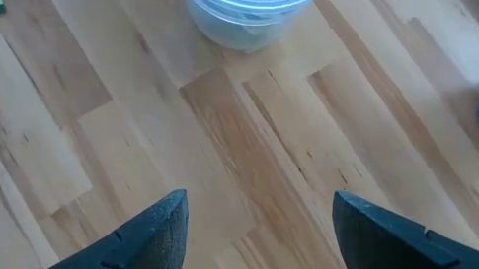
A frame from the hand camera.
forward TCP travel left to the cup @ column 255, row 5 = 94 mm
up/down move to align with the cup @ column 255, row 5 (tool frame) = 67 mm up
